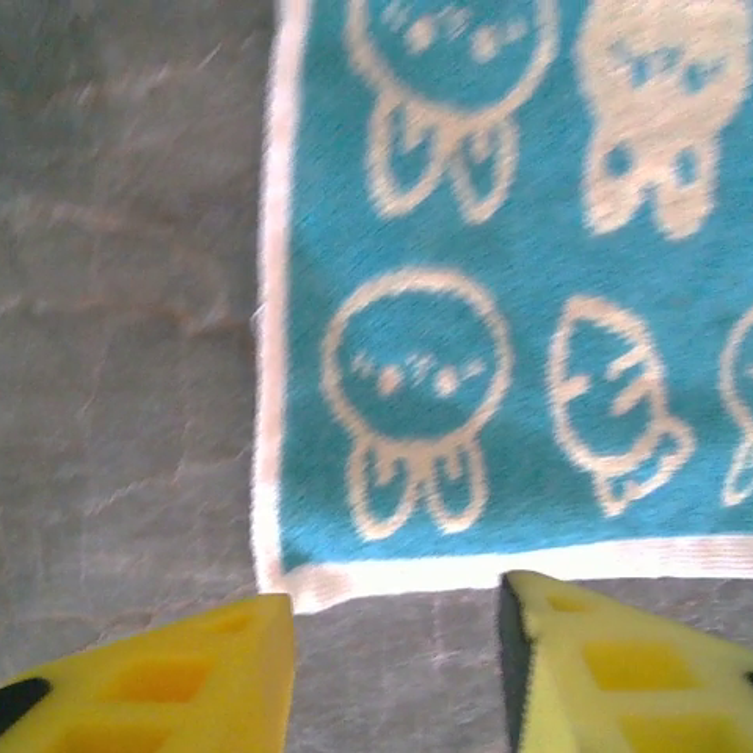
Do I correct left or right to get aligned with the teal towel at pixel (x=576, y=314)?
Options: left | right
right
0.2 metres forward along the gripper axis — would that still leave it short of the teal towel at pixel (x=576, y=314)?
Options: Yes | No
No
